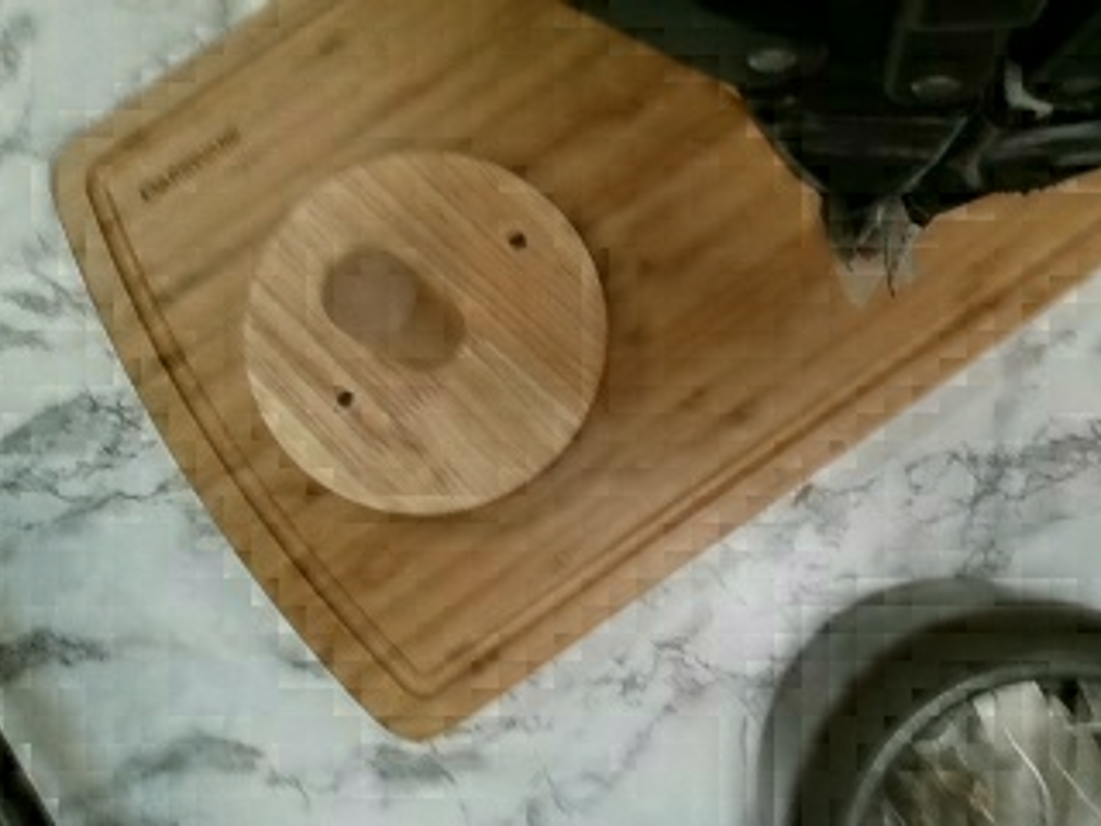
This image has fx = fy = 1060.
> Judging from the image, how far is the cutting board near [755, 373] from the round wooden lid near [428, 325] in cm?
Around 13.7 centimetres.
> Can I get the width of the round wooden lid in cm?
Around 14.1 centimetres.
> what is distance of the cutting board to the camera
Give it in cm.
Around 44.1 centimetres.
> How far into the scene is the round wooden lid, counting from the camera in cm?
Around 37.5 centimetres.
